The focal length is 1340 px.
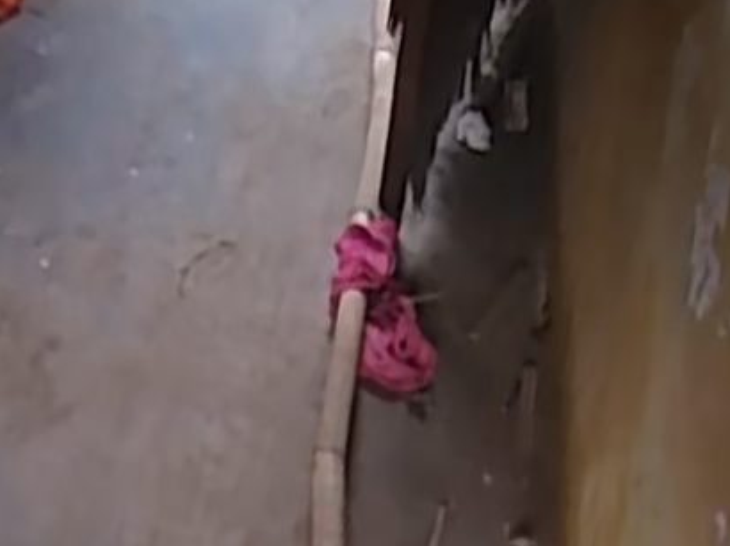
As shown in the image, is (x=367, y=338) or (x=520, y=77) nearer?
(x=367, y=338)

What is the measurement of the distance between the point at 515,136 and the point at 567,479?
780 mm

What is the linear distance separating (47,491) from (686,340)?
906 mm

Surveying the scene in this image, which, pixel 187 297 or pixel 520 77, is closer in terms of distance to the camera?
pixel 187 297

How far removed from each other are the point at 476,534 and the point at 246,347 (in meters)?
0.414

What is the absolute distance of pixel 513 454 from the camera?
1.695 meters

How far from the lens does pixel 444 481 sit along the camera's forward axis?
170.8cm

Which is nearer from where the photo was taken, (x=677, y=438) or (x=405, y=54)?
(x=677, y=438)

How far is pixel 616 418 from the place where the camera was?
134.0 centimetres

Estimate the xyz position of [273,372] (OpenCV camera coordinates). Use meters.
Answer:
(-0.122, 0.133, 1.790)

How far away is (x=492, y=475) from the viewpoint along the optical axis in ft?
5.562

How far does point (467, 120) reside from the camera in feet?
7.003

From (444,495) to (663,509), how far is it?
0.582m

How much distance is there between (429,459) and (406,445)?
0.035m

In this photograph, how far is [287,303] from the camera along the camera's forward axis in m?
1.846

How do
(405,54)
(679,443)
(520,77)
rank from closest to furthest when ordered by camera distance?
(679,443) → (405,54) → (520,77)

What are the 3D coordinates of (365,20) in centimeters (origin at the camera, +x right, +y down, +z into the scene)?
(0.2, -40.2, 214.8)

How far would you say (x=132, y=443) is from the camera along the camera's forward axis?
169.7 cm

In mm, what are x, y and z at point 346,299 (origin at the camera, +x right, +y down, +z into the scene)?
(-25, 36, 1809)

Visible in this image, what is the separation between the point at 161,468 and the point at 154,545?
9.7 cm

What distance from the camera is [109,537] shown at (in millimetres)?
1625

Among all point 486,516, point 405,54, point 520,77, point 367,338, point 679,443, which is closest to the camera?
point 679,443

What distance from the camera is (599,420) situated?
55.26 inches
